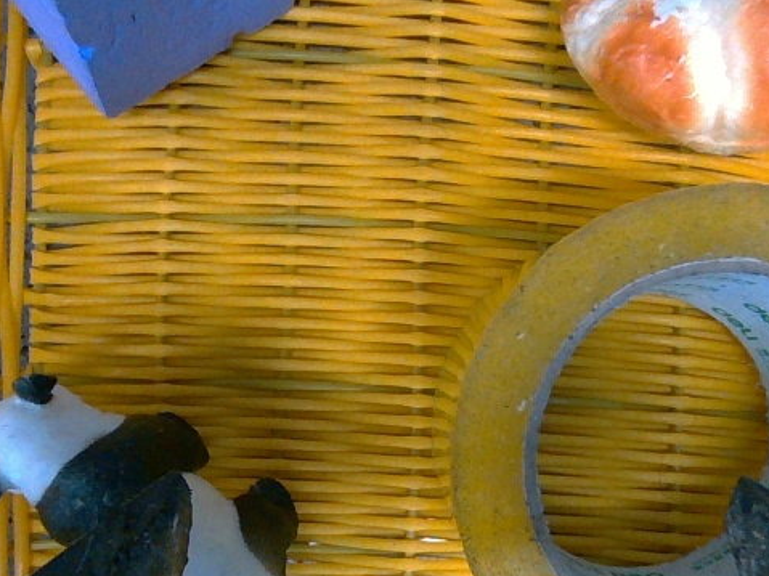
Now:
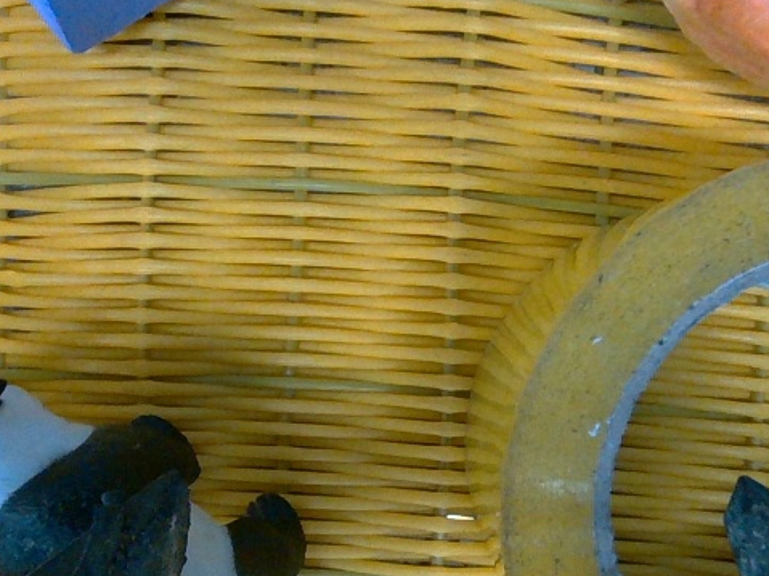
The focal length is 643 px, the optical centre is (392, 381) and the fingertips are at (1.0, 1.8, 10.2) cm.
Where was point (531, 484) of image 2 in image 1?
[474, 449]
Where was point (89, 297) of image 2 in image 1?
[115, 314]
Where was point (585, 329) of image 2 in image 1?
[511, 328]
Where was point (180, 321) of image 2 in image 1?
[192, 334]
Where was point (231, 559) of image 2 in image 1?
[237, 522]
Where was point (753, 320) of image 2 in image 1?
[671, 326]
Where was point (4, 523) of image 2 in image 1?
[58, 487]
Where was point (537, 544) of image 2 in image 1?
[479, 497]
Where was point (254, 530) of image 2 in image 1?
[255, 505]
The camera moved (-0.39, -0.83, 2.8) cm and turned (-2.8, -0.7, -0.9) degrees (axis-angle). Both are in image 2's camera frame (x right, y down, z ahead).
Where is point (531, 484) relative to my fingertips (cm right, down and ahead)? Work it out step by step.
Same point in image 1: (474, 449)
Lens distortion: small
Without the rotation = (474, 449) rotated by (2.8, 0.7, 0.9) degrees = (481, 419)
Parallax in y = 419 − 484 = -65 px
Pixels from centre = 419 − 381 = 38 px
Depth = (focal length × move down − pixels from centre × move ahead) / parallax = (643 × (-0.83) − 38 × 2.8) / (-65) = (-533.69 − 106.4) / (-65) = -640.09 / (-65) = 9.8 cm
Right of the camera = (x − centre x) × depth / focal length = (531 − 392) × 9.8 / 643 = 2.1 cm
Down from the camera = (y − centre y) × depth / focal length = (484 − 381) × 9.8 / 643 = 1.6 cm
Offset = (right, down, depth) − fingertips = (2.1, 1.6, 9.8) − (1.0, 1.8, 10.2) = (1.1, -0.2, -0.4) cm
Between the fingers? yes
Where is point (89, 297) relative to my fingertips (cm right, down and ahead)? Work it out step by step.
Same point in image 1: (115, 314)
Lens distortion: small
Without the rotation = (115, 314) rotated by (2.8, 0.7, 0.9) degrees = (124, 278)
Parallax in x = 124 − 89 = 35 px
Pixels from centre = 124 − 392 = -268 px
Depth = (focal length × move right − pixels from centre × move ahead) / parallax = (643 × (-0.39) − (-268) × 2.8) / 35 = (-250.77 − (-750.4)) / 35 = 499.63 / 35 = 14.3 cm
Right of the camera = (x − centre x) × depth / focal length = (89 − 392) × 14.3 / 643 = -6.7 cm
Down from the camera = (y − centre y) × depth / focal length = (297 − 381) × 14.3 / 643 = -1.9 cm
Offset = (right, down, depth) − fingertips = (-6.7, -1.9, 14.3) − (1.0, 1.8, 10.2) = (-7.7, -3.7, 4.1) cm
Between the fingers? no
